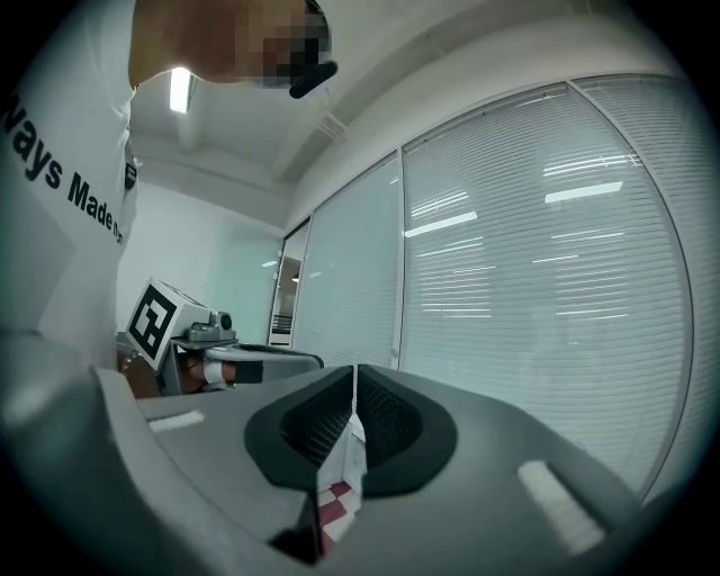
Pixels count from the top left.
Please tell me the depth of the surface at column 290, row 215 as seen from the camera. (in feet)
8.2 ft
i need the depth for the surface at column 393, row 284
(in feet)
2.7 ft
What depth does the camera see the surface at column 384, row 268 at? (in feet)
2.9 ft
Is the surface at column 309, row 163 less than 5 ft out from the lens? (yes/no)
no
